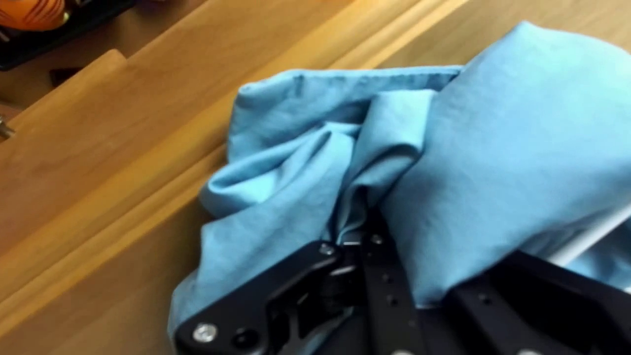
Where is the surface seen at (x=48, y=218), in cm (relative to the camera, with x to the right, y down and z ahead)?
(-11.4, 1.6, 15.3)

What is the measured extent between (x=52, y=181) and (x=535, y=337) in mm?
178

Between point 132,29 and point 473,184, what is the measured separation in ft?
1.61

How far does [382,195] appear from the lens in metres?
0.12

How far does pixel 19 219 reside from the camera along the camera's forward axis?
15.4cm

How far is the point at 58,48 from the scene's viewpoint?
0.44 metres

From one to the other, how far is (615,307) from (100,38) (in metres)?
0.54

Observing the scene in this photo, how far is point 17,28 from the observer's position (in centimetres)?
37.2

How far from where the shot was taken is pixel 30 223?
0.504 ft

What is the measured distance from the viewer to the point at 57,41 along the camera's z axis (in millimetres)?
396

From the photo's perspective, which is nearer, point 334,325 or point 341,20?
point 334,325

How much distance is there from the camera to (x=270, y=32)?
0.15 metres

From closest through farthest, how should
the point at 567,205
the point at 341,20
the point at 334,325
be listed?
the point at 567,205
the point at 334,325
the point at 341,20

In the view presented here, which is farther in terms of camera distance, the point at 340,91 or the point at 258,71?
the point at 258,71

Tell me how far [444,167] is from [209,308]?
0.253 feet

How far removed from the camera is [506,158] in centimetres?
10.4

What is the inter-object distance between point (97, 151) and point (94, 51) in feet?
1.26

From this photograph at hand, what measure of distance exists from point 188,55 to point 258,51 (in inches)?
1.15

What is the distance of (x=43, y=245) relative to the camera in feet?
0.48

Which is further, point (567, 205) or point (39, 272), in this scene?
point (39, 272)

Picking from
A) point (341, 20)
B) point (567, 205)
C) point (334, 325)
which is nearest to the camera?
point (567, 205)

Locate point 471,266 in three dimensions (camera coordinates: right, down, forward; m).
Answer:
(0.042, 0.024, 0.099)

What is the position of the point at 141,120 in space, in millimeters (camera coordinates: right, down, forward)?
(-75, -25, 153)
